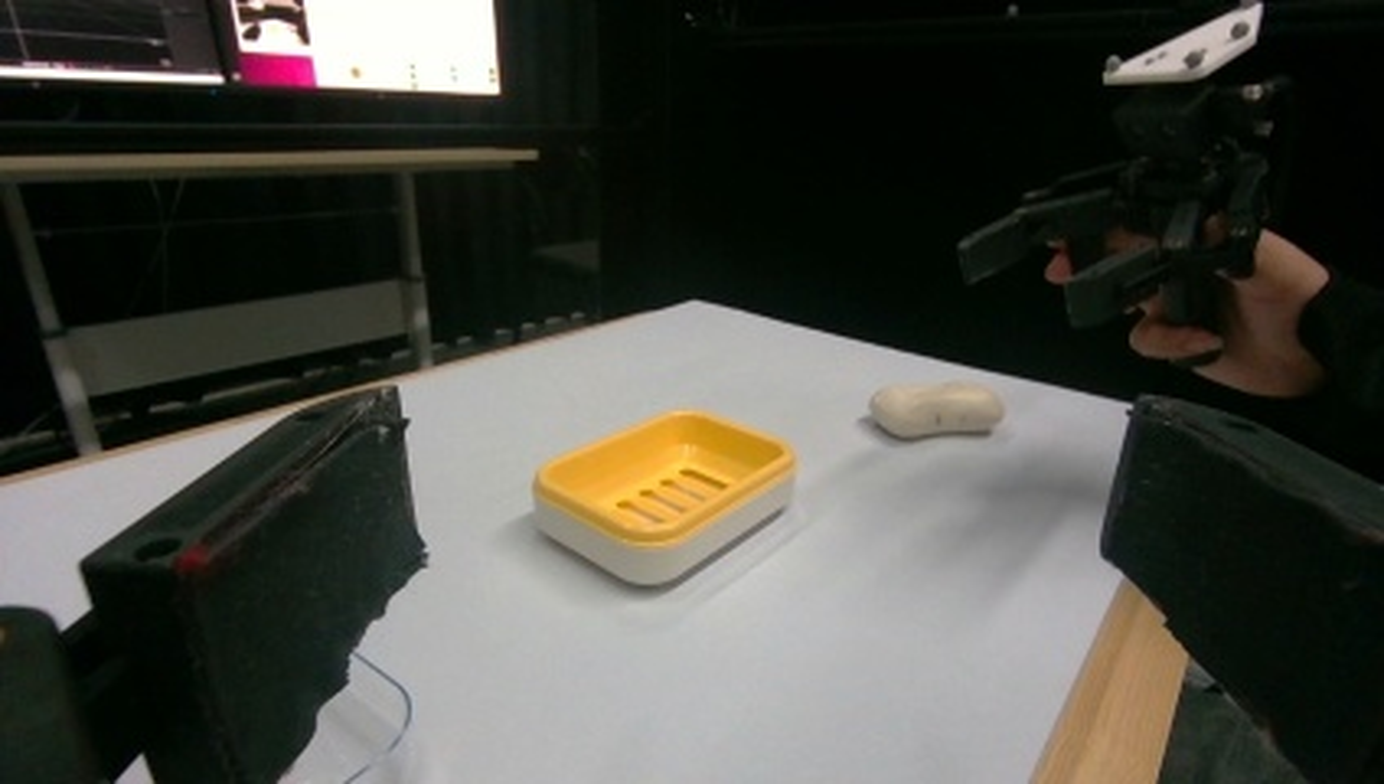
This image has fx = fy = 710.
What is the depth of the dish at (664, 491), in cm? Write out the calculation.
Real size ≈ 13.5 cm
Edge pixels: (560, 541), (790, 449)
Size in pixels = √((790 − 560)² + (541 − 449)²) = 248 px
Distance from the camera = focal length × real size ÷ size in pixels = 710 × 13.5 ÷ 248 = 38.6 cm
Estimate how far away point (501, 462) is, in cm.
45.3
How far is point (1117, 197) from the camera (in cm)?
36.2
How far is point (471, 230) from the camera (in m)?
2.212
